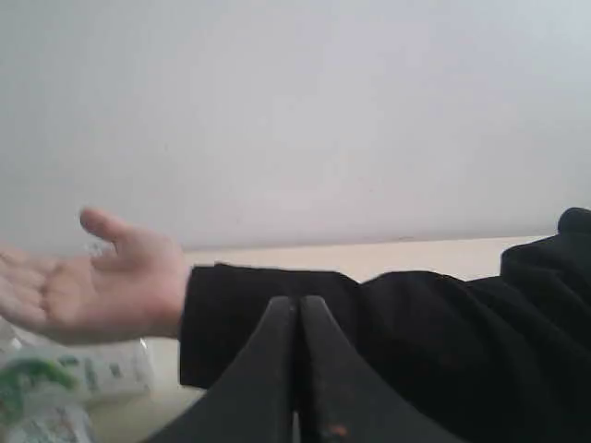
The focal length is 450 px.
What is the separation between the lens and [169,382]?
0.442 meters

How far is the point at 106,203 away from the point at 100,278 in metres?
0.424

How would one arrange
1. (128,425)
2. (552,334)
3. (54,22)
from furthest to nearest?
(54,22)
(128,425)
(552,334)

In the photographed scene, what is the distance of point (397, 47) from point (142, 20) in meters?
0.335

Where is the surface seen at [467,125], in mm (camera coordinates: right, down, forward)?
(248, -111, 653)

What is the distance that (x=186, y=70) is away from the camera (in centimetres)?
62.3

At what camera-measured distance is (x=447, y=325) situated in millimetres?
258

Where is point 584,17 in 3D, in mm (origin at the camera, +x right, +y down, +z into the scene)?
(375, -239, 590)

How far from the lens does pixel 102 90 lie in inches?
24.96

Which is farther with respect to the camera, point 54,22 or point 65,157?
point 65,157

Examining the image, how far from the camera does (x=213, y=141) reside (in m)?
0.665

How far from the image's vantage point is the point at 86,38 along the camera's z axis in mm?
605

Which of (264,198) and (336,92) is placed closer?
(336,92)

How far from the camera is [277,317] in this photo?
0.335 ft

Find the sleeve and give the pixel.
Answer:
[416, 323]

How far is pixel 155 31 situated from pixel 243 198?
0.859 feet

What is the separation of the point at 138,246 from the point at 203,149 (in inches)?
14.44

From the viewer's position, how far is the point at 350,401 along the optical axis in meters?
0.071
